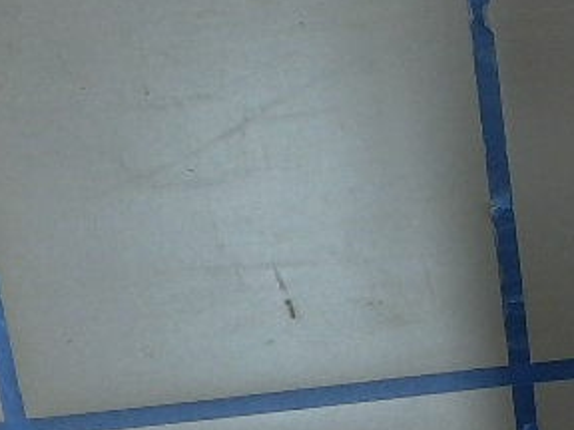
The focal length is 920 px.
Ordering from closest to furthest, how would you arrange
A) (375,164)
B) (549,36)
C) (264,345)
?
(549,36) < (375,164) < (264,345)

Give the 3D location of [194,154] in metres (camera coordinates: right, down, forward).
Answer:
(-0.041, -0.028, 0.426)

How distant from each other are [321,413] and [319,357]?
0.091ft

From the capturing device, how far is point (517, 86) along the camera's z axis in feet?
1.298

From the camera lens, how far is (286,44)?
1.334ft

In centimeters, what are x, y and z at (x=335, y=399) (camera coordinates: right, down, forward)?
(2.4, 8.6, 44.6)

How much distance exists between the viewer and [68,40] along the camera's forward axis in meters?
0.421

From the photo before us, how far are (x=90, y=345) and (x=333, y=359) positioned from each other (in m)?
0.114

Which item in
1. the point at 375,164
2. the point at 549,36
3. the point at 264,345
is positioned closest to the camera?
the point at 549,36

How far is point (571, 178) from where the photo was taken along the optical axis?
402 millimetres

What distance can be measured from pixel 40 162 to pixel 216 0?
110 mm

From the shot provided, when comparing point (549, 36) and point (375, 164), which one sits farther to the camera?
point (375, 164)

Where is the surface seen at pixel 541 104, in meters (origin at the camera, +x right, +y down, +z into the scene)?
(0.112, -0.048, 0.396)

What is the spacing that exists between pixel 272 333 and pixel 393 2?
0.535 feet

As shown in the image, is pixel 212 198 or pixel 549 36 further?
pixel 212 198

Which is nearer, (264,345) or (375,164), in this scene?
(375,164)

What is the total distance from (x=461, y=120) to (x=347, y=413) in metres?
0.149

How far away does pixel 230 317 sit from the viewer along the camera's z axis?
0.443m

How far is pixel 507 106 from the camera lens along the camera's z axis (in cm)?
39.9

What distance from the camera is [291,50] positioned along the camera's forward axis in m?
0.407

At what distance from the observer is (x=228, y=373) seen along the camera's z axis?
1.478 feet

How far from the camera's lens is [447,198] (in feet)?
1.356

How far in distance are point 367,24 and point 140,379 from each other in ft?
0.652
